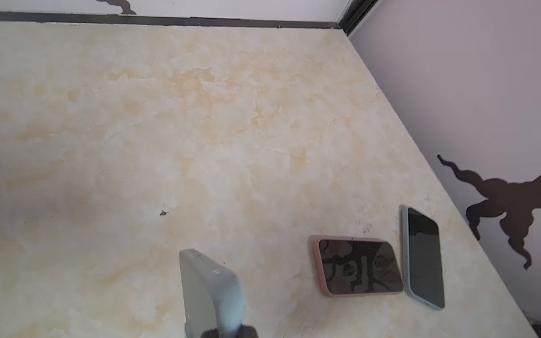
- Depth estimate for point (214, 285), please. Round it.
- 9 centimetres.
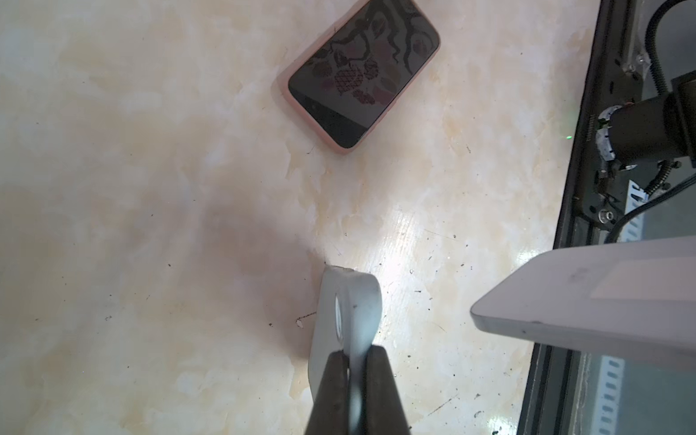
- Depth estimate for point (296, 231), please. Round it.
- 23 centimetres.
